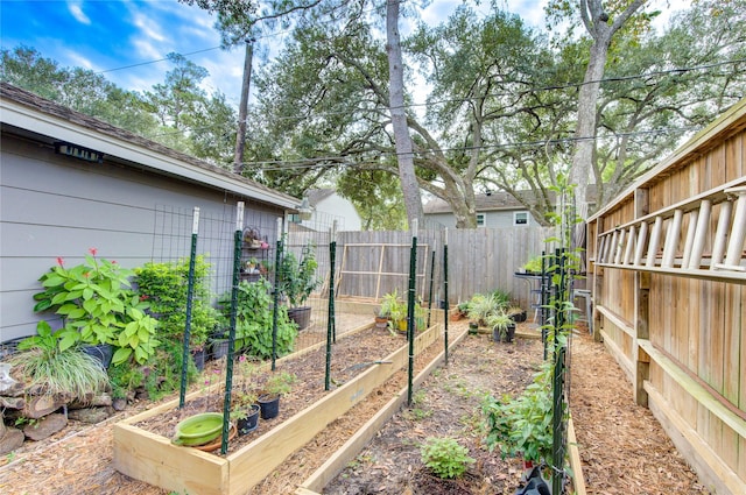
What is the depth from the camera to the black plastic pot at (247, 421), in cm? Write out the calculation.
Opposite edges: (260, 410), (238, 432)
True span parallel to the image plane ≈ 20.3 cm
Apparent span = √((260 − 238)² + (432 − 410)²) = 31 px
Focal length ≈ 330 px
Depth = focal length × true span / apparent span = 330 × 20.3 / 31 = 216.1 cm
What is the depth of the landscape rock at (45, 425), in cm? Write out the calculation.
Opposite edges: (25, 436), (67, 417)
True span parallel to the image plane ≈ 34.2 cm
Apparent span = √((67 − 25)² + (436 − 417)²) = 46 px
Depth = focal length × true span / apparent span = 330 × 34.2 / 46 = 245.3 cm
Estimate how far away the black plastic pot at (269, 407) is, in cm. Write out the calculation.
Opposite edges: (269, 396), (269, 419)
True span parallel to the image plane ≈ 17.3 cm
Apparent span = 419 − 396 = 23 px
Depth = focal length × true span / apparent span = 330 × 17.3 / 23 = 248.2 cm
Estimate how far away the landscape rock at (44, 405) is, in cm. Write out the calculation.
Opposite edges: (21, 410), (66, 401)
True span parallel to the image plane ≈ 33.6 cm
Apparent span = √((66 − 21)² + (410 − 401)²) = 46 px
Depth = focal length × true span / apparent span = 330 × 33.6 / 46 = 241.0 cm
